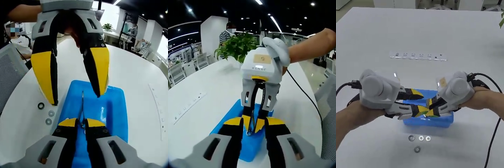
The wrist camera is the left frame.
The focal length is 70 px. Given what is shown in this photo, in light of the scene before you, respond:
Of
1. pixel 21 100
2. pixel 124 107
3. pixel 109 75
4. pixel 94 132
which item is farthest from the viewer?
pixel 109 75

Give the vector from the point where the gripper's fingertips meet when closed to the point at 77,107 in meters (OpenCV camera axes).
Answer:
(-0.018, -0.006, 0.048)

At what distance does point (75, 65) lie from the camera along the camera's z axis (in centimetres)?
29.4

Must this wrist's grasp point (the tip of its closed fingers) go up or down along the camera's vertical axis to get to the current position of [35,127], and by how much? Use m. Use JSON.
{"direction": "down", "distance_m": 0.036}

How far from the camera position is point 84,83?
16.1 cm

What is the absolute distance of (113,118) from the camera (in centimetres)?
15.2

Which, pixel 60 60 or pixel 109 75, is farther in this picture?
pixel 60 60

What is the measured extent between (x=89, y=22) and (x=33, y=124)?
22.1 cm

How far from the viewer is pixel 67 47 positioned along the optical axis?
0.43 metres

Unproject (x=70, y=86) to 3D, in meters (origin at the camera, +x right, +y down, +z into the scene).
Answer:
(-0.027, 0.005, 0.153)

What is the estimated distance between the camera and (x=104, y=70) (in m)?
0.07

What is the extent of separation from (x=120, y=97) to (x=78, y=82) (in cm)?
10.3

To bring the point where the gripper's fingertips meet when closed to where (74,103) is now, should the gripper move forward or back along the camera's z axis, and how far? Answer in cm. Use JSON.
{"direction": "forward", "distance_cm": 5.3}

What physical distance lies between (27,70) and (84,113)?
0.29 metres

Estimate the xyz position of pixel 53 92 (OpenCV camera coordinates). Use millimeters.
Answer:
(-27, 8, 60)

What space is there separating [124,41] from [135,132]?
2.23 metres

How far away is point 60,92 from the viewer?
199 millimetres

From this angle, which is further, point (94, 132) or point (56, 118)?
point (56, 118)

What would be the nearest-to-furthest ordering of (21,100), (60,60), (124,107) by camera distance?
(124,107), (21,100), (60,60)

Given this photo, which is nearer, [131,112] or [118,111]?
[118,111]

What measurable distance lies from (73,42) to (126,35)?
1.81 m

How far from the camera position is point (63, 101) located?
0.595ft

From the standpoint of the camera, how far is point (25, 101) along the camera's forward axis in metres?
0.16

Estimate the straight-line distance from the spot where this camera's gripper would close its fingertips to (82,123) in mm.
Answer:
30

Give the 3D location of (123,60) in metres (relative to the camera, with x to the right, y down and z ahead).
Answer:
(0.251, -0.150, 0.402)

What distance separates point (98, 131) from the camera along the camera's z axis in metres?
0.07

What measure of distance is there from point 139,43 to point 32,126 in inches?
99.17
